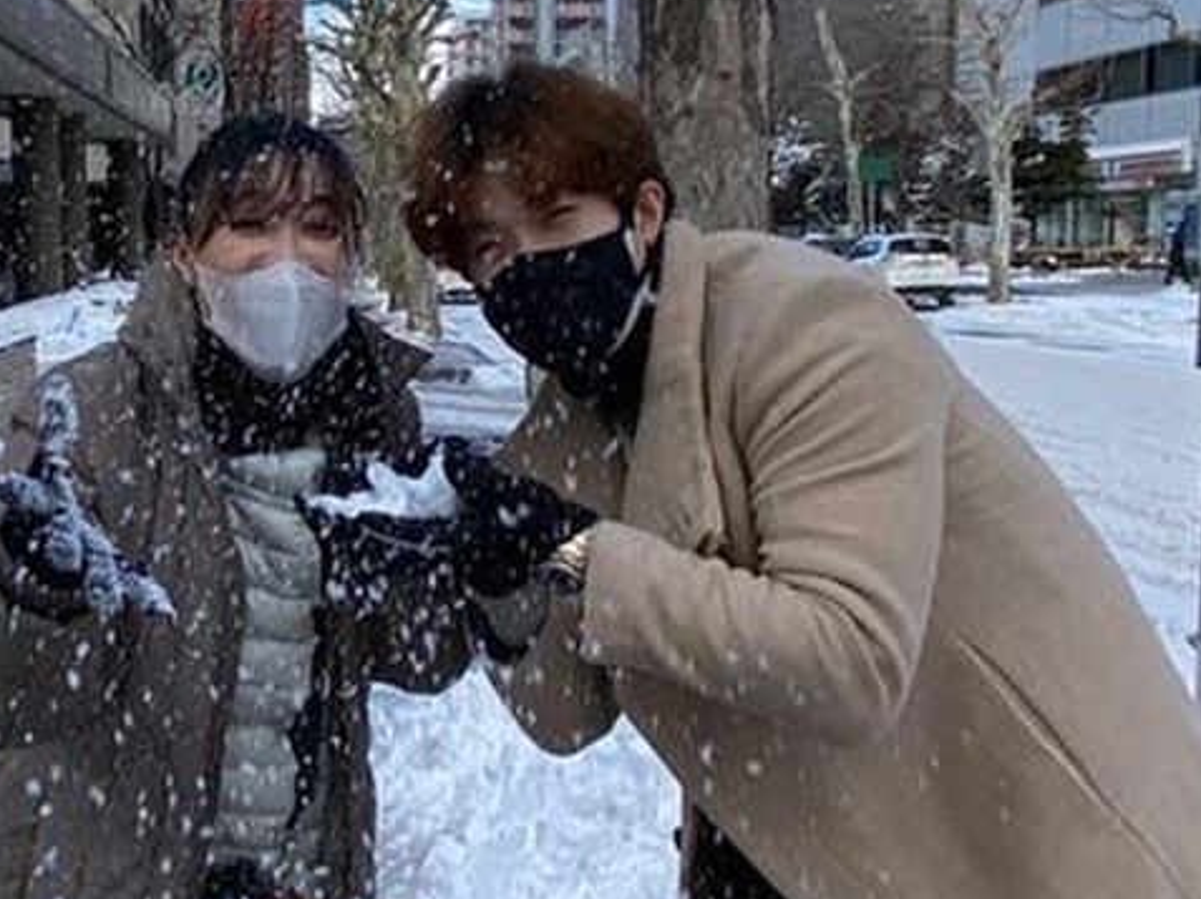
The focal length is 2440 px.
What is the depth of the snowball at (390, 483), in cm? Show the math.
Edges: (309, 497), (454, 491)
Actual size ≈ 13.9 cm
Size in pixels = sqrt((454 - 309)^2 + (497 - 491)^2) = 145 px
Depth = focal length * actual size / size in pixels = 2440 * 13.9 / 145 = 233.9 cm
